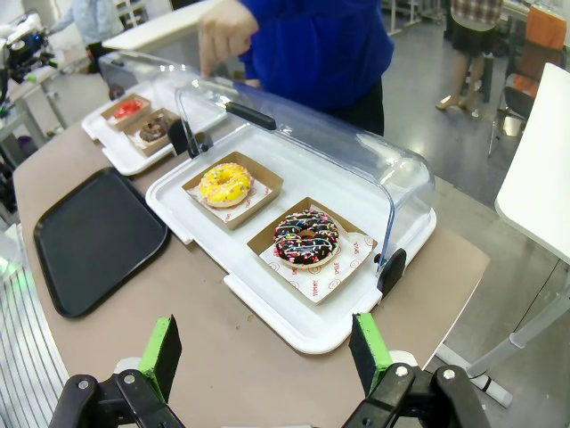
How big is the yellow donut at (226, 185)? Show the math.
Real size ≈ 8.7 cm
Edge pixels: (205, 199), (246, 171)
Size in the image = √((246 − 205)² + (199 − 171)²) = 50 px
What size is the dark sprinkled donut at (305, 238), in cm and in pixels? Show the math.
Real size ≈ 9.1 cm
Edge pixels: (277, 248), (337, 228)
Size in the image = √((337 − 277)² + (248 − 228)²) = 63 px
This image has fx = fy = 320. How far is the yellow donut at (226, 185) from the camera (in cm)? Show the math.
Distance = focal length × real size / size in the image = 320 × 8.7 / 50 = 55.7 cm
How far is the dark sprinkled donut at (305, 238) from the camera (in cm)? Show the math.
Distance = focal length × real size / size in the image = 320 × 9.1 / 63 = 46.2 cm
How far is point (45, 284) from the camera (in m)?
0.492
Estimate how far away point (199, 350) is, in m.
0.401
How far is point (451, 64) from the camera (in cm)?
295.2
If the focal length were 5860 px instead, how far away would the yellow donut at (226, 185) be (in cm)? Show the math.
Distance = focal length × real size / size in the image = 5860 × 8.7 / 50 = 1019.6 cm
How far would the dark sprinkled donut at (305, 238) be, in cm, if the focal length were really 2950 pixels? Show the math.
Distance = focal length × real size / size in the image = 2950 × 9.1 / 63 = 426.1 cm
